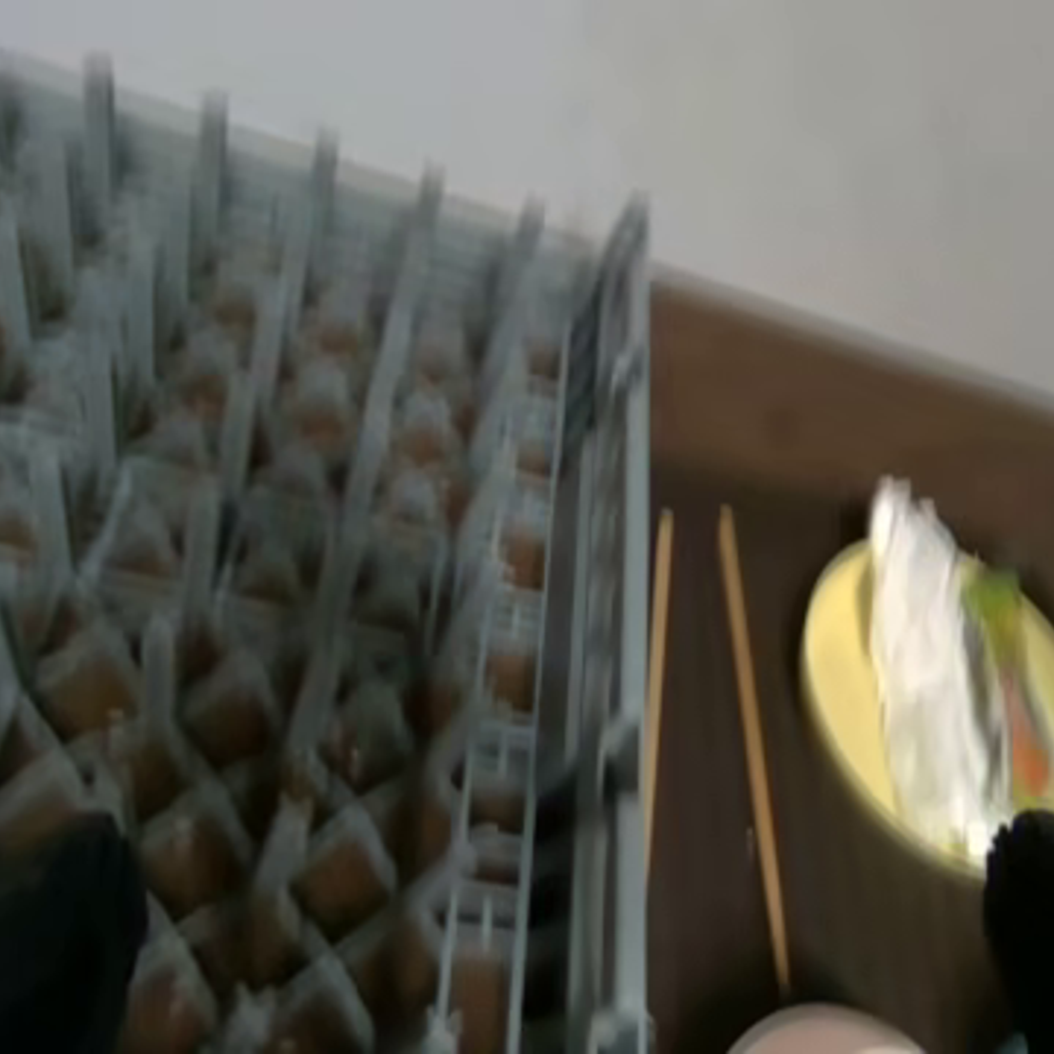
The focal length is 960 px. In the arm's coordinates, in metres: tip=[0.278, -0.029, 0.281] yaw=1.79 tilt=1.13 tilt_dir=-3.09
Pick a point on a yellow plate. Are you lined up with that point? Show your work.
Yellow plate: pixel (841, 677)
Spot straight below the gripper: below the image
Gap right in the image ≈ 0.261 m
Gap up in the image ≈ 0.205 m
Image right, in the arm's axes = (cos(yaw), sin(yaw)) = (cos(1.79), sin(1.79)) = (-0.217, 0.976)
Image up, in the arm's axes = (-sin(yaw), cos(yaw)) = (-0.976, -0.217)
Move = gap right × image right + gap up × image up = 0.261 × (-0.217, 0.976) + 0.205 × (-0.976, -0.217) = (-0.257, 0.210) m
New position = tip + move = (0.278, -0.029) + (-0.257, 0.210) = (0.021, 0.181) m
Distance to move = √((-0.257)² + 0.210²) = 0.332 m
Lined up (within 0.02 m)? 0.332 ≥ 0.02, so no
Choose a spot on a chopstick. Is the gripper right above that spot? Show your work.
Chopstick: pixel (730, 543)
Spot straight below the gripper: below the image
Gap right in the image ≈ 0.203 m
Gap up in the image ≈ 0.276 m
Image right, in the arm's axes = (cos(yaw), sin(yaw)) = (cos(1.79), sin(1.79)) = (-0.217, 0.976)
Image up, in the arm's axes = (-sin(yaw), cos(yaw)) = (-0.976, -0.217)
Move = gap right × image right + gap up × image up = 0.203 × (-0.217, 0.976) + 0.276 × (-0.976, -0.217) = (-0.313, 0.138) m
New position = tip + move = (0.278, -0.029) + (-0.313, 0.138) = (-0.035, 0.109) m
Distance to move = √((-0.313)² + 0.138²) = 0.342 m
Lined up (within 0.02 m)? 0.342 ≥ 0.02, so no
